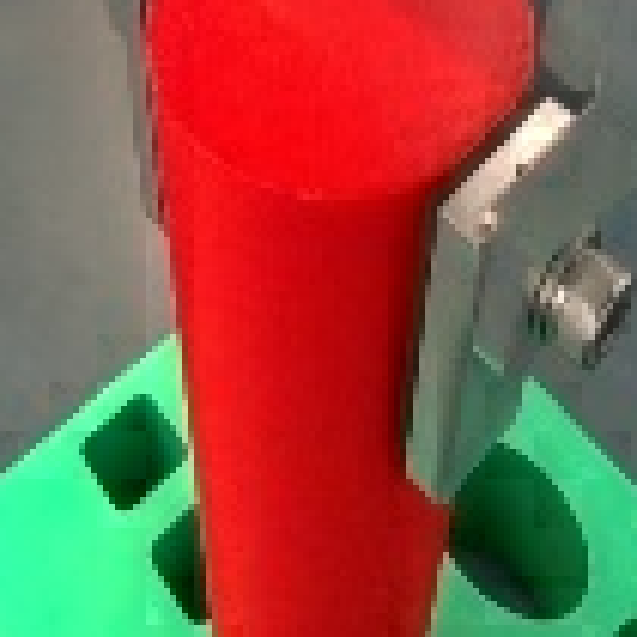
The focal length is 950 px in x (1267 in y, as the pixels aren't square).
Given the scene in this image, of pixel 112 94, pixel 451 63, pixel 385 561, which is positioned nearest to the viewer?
pixel 451 63

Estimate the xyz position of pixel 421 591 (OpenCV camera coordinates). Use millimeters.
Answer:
(19, 39, 177)

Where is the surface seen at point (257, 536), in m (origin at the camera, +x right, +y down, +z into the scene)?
(-0.010, 0.028, 0.156)

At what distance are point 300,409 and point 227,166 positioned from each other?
0.031 m

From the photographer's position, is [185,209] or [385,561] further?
[385,561]

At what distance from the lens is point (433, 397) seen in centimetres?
12.6

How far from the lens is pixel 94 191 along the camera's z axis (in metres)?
0.431

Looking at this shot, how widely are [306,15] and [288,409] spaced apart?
1.58 inches

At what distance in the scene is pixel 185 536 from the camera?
11.50 inches

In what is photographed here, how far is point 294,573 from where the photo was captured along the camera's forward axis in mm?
158

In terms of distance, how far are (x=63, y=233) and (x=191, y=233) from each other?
30.6cm

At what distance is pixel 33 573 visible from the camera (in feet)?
0.906

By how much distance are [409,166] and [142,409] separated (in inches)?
8.33

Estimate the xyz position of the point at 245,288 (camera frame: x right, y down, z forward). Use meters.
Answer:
(-0.010, -0.003, 0.125)

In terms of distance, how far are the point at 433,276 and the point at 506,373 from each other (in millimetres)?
15

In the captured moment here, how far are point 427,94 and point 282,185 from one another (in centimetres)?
2.2

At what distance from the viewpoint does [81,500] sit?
28.9 cm

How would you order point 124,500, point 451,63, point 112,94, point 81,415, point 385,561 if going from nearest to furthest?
point 451,63 → point 385,561 → point 81,415 → point 124,500 → point 112,94

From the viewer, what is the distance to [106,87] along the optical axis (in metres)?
0.468

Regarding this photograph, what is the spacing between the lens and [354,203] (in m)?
0.114

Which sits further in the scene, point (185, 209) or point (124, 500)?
point (124, 500)

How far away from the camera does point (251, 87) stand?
12.2 centimetres

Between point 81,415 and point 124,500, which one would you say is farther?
point 124,500
